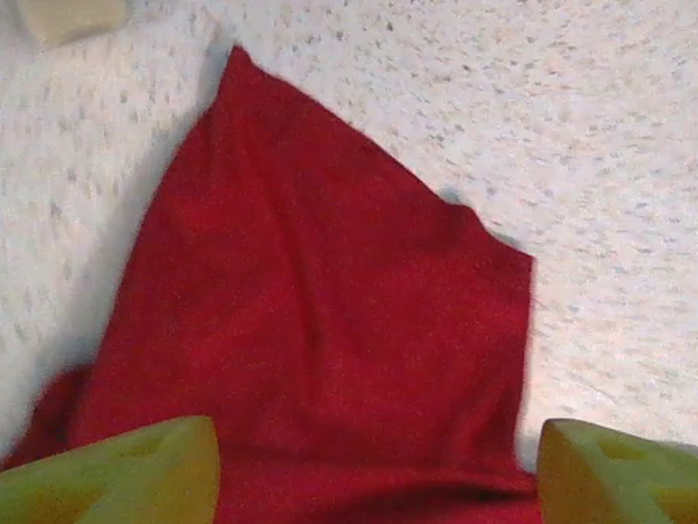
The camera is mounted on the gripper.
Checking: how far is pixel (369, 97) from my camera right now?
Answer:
Roughly 288 mm.
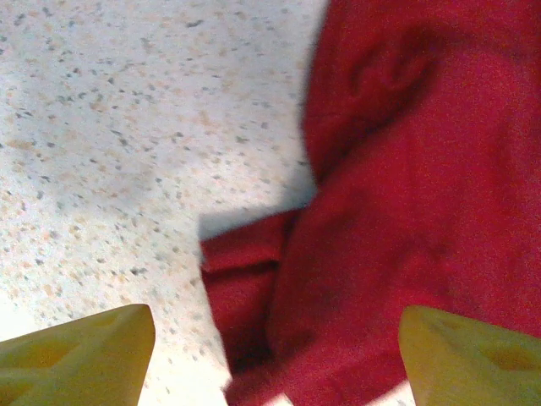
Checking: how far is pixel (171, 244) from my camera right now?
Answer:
Roughly 154 mm.
